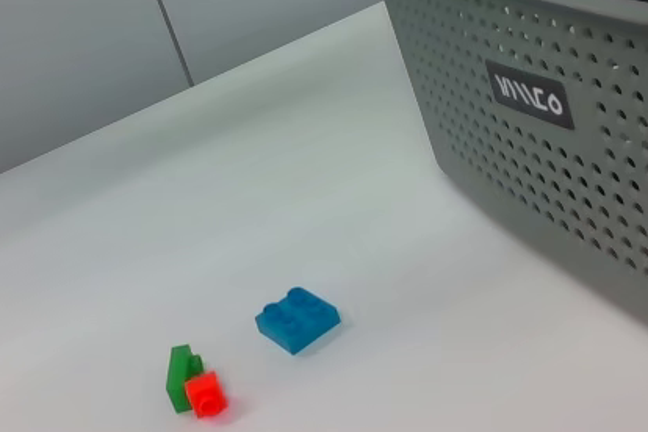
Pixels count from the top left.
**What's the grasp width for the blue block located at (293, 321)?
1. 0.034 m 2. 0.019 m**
1

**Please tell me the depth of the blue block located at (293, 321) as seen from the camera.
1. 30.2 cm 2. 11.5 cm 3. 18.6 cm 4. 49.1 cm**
4

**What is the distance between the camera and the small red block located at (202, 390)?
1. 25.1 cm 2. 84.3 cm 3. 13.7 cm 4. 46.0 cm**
4

